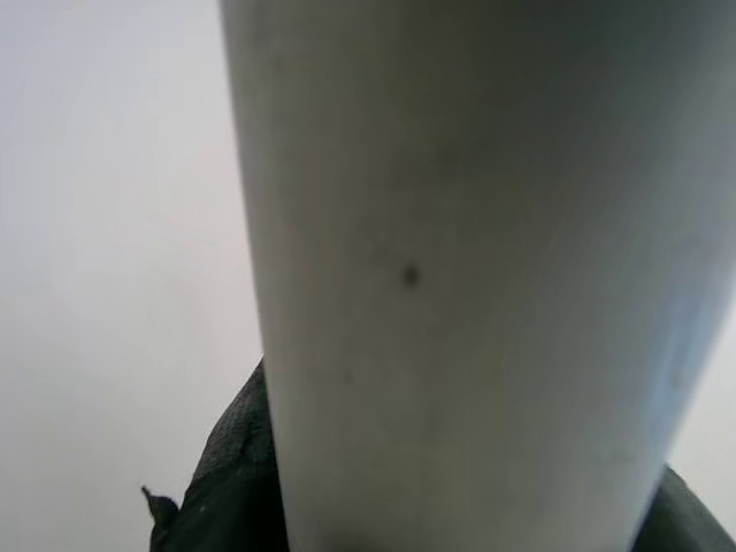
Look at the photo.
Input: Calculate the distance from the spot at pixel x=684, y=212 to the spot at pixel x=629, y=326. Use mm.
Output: 19
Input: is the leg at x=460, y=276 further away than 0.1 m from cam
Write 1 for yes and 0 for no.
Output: 0
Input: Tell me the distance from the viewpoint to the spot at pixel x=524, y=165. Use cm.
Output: 4.4
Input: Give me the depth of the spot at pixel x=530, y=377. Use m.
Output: 0.049
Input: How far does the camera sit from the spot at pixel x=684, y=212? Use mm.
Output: 70
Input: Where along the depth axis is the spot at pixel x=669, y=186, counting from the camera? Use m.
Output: 0.064
